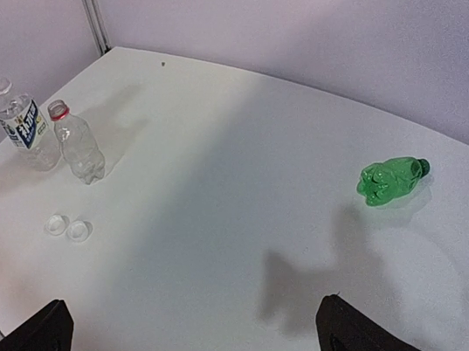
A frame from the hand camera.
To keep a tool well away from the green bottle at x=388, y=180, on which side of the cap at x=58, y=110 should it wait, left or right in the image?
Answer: Left.
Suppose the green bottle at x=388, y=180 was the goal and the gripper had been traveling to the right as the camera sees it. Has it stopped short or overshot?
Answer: Stopped short.
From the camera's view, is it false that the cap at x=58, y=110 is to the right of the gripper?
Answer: Yes.
